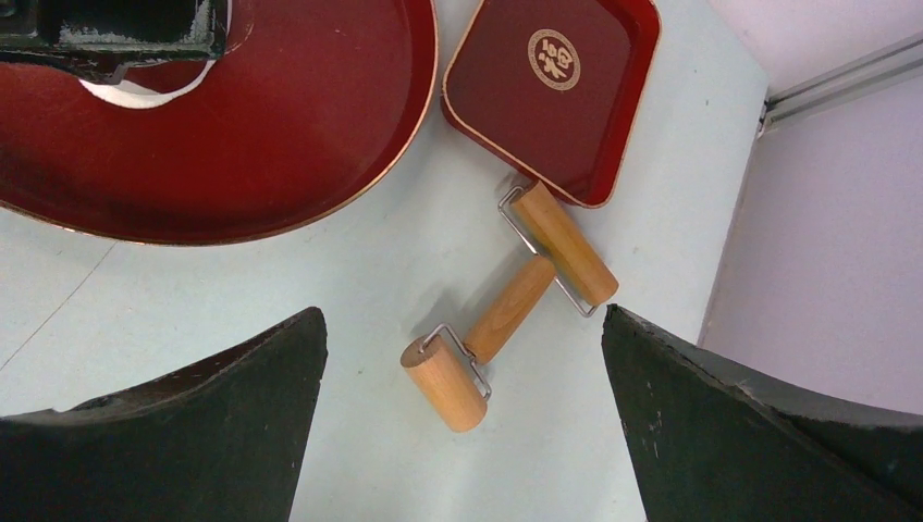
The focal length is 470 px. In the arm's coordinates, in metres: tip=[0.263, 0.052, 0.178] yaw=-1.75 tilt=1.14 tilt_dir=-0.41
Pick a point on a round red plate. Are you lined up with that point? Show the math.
Round red plate: at (229, 165)
Where the gripper would land, going straight down: (347, 336)
Gap right in the picture: about -0.077 m
Gap up in the picture: about 0.097 m
Picture right, in the arm's axes = (cos(yaw), sin(yaw)) = (cos(-1.75), sin(-1.75)) = (-0.178, -0.984)
Picture up, in the arm's axes = (-sin(yaw), cos(yaw)) = (0.984, -0.178)
Move = gap right * picture right + gap up * picture up = -0.077 * (-0.178, -0.984) + 0.097 * (0.984, -0.178) = (0.109, 0.059) m
Goal = tip + move = (0.263, 0.052) + (0.109, 0.059) = (0.372, 0.111) m
Length of the move = sqrt(0.109^2 + 0.059^2) = 0.124 m
Lined up (within 0.02 m)? 0.124 >= 0.02, so no
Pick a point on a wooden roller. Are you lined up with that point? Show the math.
Wooden roller: at (433, 369)
Where the gripper would land, going straight down: (347, 336)
Gap right in the picture: about 0.043 m
Gap up in the picture: about -0.019 m
Picture right, in the arm's axes = (cos(yaw), sin(yaw)) = (cos(-1.75), sin(-1.75)) = (-0.178, -0.984)
Picture up, in the arm's axes = (-sin(yaw), cos(yaw)) = (0.984, -0.178)
Move = gap right * picture right + gap up * picture up = 0.043 * (-0.178, -0.984) + (-0.019) * (0.984, -0.178) = (-0.026, -0.039) m
Goal = tip + move = (0.263, 0.052) + (-0.026, -0.039) = (0.237, 0.013) m
Length of the move = sqrt((-0.026)^2 + (-0.039)^2) = 0.047 m
Lined up (within 0.02 m)? 0.047 >= 0.02, so no
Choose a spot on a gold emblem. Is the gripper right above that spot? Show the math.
Gold emblem: at (552, 53)
Where the gripper would land, going straight down: (347, 336)
Gap right in the picture: about 0.157 m
Gap up in the picture: about 0.241 m
Picture right, in the arm's axes = (cos(yaw), sin(yaw)) = (cos(-1.75), sin(-1.75)) = (-0.178, -0.984)
Picture up, in the arm's axes = (-sin(yaw), cos(yaw)) = (0.984, -0.178)
Move = gap right * picture right + gap up * picture up = 0.157 * (-0.178, -0.984) + 0.241 * (0.984, -0.178) = (0.209, -0.197) m
Goal = tip + move = (0.263, 0.052) + (0.209, -0.197) = (0.472, -0.145) m
Length of the move = sqrt(0.209^2 + (-0.197)^2) = 0.287 m
Lined up (within 0.02 m)? 0.287 >= 0.02, so no
